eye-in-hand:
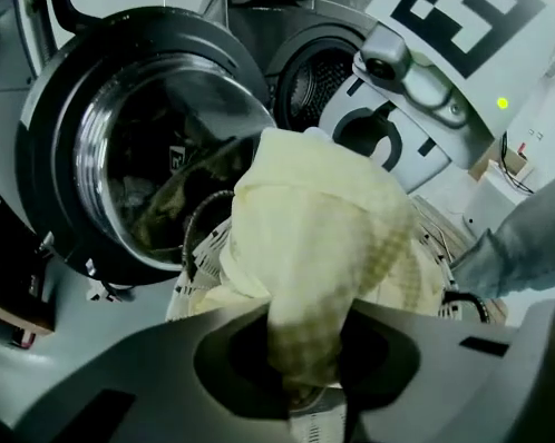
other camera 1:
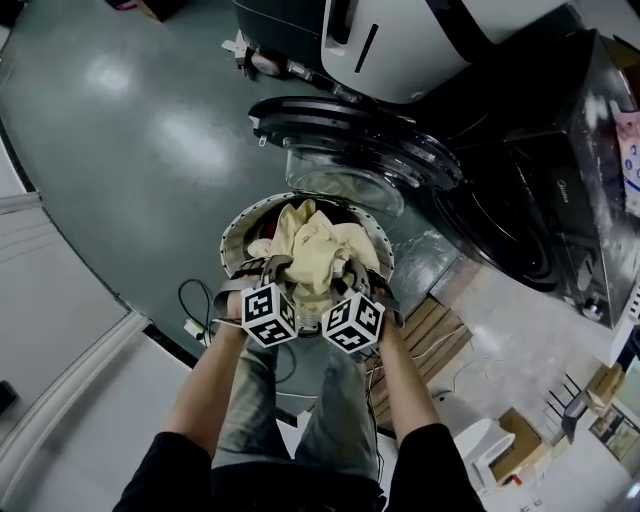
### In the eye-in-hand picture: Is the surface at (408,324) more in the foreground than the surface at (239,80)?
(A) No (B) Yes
B

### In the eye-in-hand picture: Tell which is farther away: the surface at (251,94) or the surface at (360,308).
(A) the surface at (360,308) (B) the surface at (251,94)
B

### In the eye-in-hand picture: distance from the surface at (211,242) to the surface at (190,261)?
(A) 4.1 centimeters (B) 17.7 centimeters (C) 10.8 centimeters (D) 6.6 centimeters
A

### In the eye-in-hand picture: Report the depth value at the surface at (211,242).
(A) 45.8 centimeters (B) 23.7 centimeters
B

